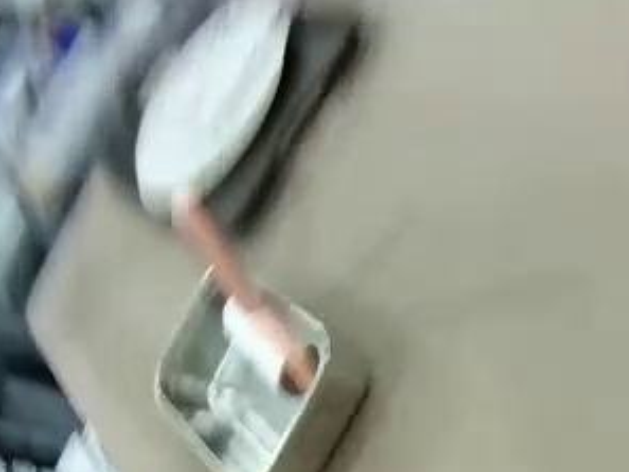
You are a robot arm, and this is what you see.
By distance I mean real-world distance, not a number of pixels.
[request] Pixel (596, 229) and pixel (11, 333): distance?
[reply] roughly 1.792 m
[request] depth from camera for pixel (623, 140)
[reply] roughly 0.465 m
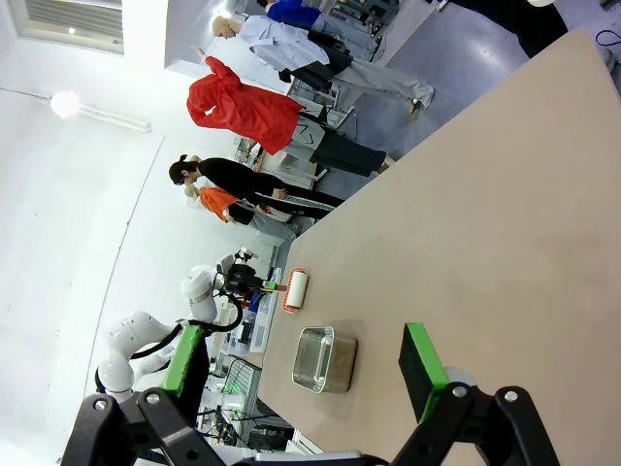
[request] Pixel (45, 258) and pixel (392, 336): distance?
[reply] roughly 3.824 m
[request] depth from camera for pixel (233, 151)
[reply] roughly 3.992 m
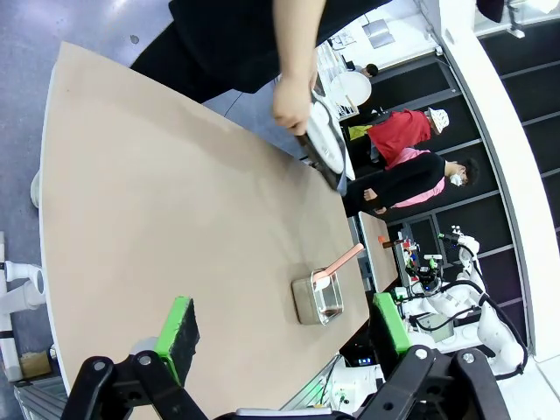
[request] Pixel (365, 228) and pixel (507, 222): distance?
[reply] roughly 2.873 m
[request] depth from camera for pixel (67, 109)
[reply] roughly 0.313 m
